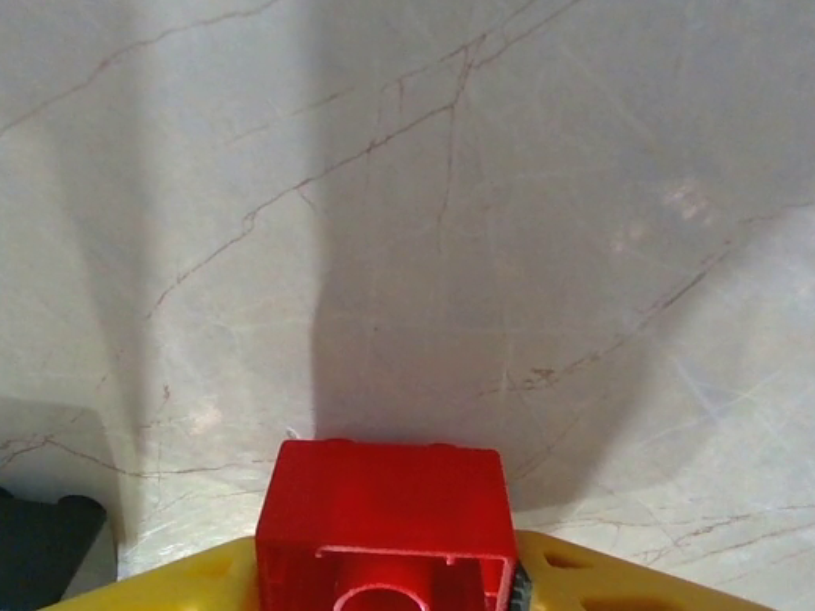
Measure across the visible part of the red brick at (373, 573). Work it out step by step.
Actual span ≈ 3.2 cm
Opposite edges: (259, 573), (513, 573)
Span in pixels = 513 − 259 = 254 px
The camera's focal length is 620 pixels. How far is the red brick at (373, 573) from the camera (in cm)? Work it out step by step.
Distance = focal length × actual span / span in pixels = 620 × 3.2 / 254 = 7.8 cm
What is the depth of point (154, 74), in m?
0.071
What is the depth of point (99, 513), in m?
0.099
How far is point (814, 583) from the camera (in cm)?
10.6
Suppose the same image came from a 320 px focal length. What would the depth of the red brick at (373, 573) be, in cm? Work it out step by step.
Distance = focal length × actual span / span in pixels = 320 × 3.2 / 254 = 4.0 cm
